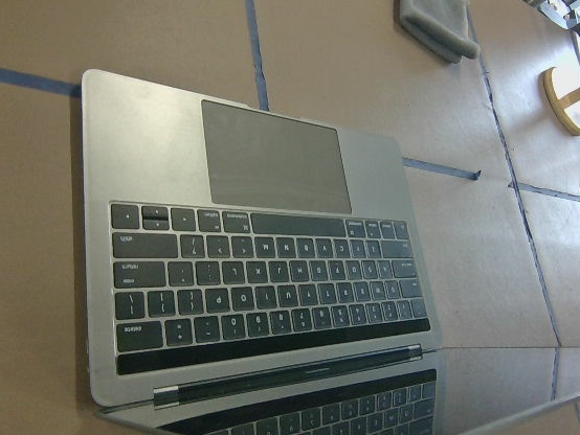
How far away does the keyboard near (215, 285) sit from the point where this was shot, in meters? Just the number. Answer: 0.333
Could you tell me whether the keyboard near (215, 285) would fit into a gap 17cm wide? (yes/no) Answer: yes
